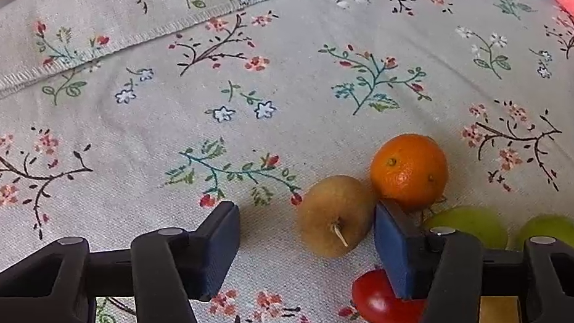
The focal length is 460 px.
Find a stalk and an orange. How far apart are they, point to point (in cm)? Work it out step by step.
Stalk: pixel (338, 232), depth ≈ 15.1 cm
Orange: pixel (409, 171), depth ≈ 16.3 cm
Gap in the image plane ≈ 3.2 cm
Depth gap = 16.3 - 15.1 = 1.2 cm
Distance = sqrt(gap in the image plane^2 + depth gap^2) = sqrt(3.2^2 + 1.2^2) = 3.4 cm
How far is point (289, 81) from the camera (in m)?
0.217
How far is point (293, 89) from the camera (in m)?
0.213
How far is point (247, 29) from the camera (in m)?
0.240
